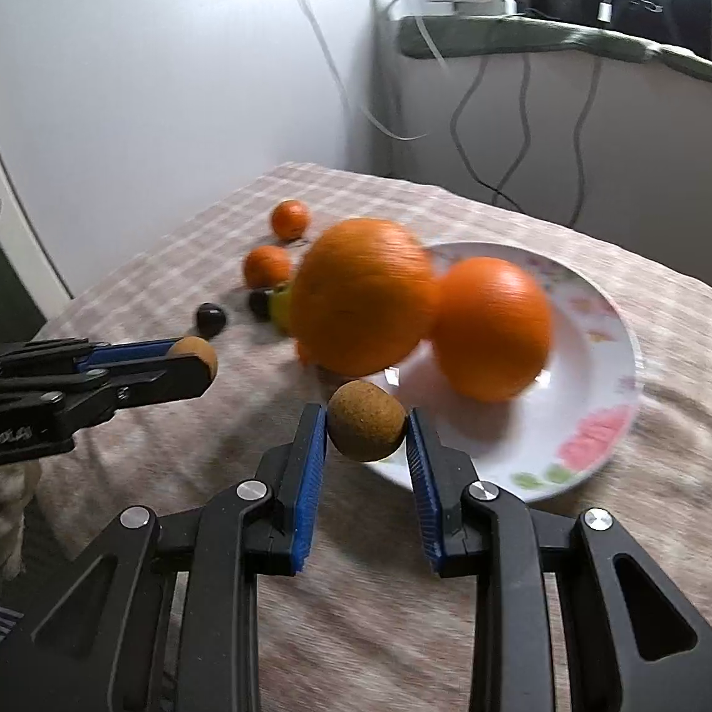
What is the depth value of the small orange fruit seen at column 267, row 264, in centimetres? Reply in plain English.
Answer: From the lens, the small orange fruit seen at column 267, row 264 is about 28.2 centimetres away.
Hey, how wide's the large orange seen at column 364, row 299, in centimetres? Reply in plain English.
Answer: Width-wise, the large orange seen at column 364, row 299 comes in at 6.9 centimetres.
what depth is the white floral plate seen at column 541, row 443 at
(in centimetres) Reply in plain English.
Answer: From the viewpoint of this photo, the white floral plate seen at column 541, row 443 is 16.3 centimetres away.
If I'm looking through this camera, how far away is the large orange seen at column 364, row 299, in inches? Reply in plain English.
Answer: The estimated depth of the large orange seen at column 364, row 299 from the camera is 5.9 inches.
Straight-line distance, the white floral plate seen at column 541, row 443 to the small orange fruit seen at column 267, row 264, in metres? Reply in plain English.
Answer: The distance from the white floral plate seen at column 541, row 443 to the small orange fruit seen at column 267, row 264 is 0.221 metres.
